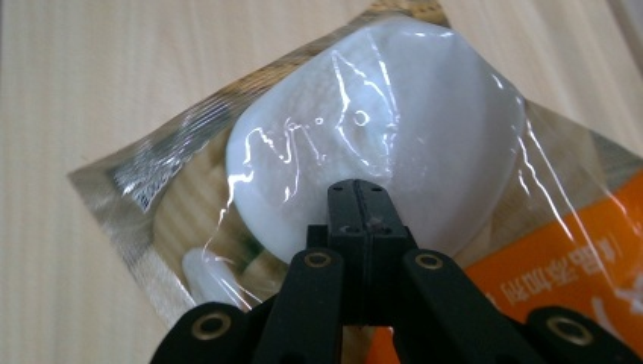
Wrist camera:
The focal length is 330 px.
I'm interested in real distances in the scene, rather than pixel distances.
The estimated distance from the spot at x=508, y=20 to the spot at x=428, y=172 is 3.6 inches.
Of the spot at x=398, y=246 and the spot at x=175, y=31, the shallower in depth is the spot at x=398, y=246.
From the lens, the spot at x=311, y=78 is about 4.5 inches away.
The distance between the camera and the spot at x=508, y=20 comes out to 5.7 inches.
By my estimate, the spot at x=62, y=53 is 5.5 inches from the camera.
